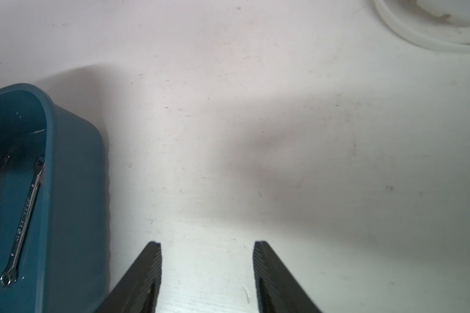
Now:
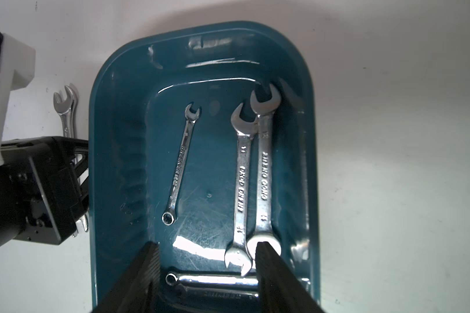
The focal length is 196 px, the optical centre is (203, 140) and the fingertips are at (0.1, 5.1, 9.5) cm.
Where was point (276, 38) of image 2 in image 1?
[36, 93]
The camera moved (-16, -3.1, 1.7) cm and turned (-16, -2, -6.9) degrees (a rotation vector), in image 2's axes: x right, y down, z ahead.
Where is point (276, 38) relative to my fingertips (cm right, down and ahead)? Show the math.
Match in image 1: (36, 93)
Lens distortion: small
With the camera's turn undone = (36, 93) rotated by (16, 2, 6.9) degrees = (38, 9)
Parallax in x = 38 - 276 = -238 px
Pixels from centre = 38 - 203 = -165 px
Depth = (focal length × move right - pixels from centre × move ahead) / parallax = (196 × (-16) - (-165) × 1.7) / (-238) = (-3136 - (-280.5)) / (-238) = -2855.5 / (-238) = 12.0 cm
Right of the camera ≈ 4.5 cm
Down from the camera ≈ -5.8 cm
Offset = (right, down, depth) - fingertips = (4.5, -5.8, 12.0) - (0.1, 5.1, 9.5) = (4.4, -10.9, 2.5) cm
Is that point where the fingertips would close? no
